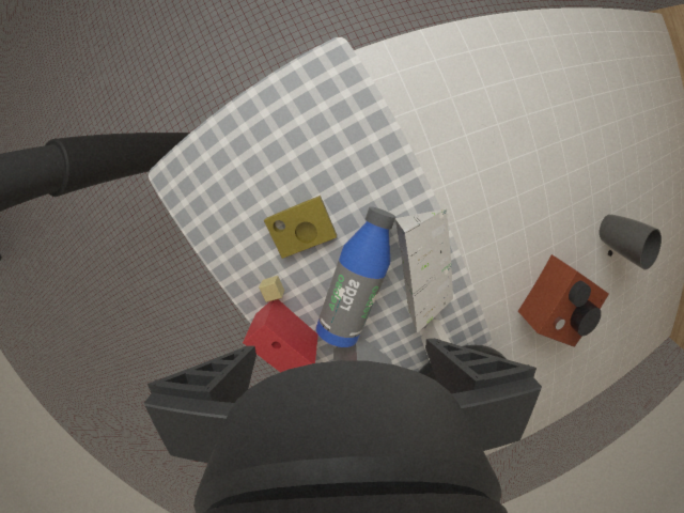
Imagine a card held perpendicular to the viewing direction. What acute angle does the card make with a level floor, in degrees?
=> 22
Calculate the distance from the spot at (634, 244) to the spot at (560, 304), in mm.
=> 144
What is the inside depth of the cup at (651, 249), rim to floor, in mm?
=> 94
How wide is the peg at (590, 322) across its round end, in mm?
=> 47
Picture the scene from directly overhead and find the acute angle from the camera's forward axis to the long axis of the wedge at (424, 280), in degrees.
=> 11
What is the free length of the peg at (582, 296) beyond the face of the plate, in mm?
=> 13
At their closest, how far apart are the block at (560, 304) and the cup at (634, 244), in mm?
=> 59
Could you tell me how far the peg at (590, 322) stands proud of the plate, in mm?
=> 22
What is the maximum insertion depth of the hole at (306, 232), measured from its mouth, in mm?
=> 8
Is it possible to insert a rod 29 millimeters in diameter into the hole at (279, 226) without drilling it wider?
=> No
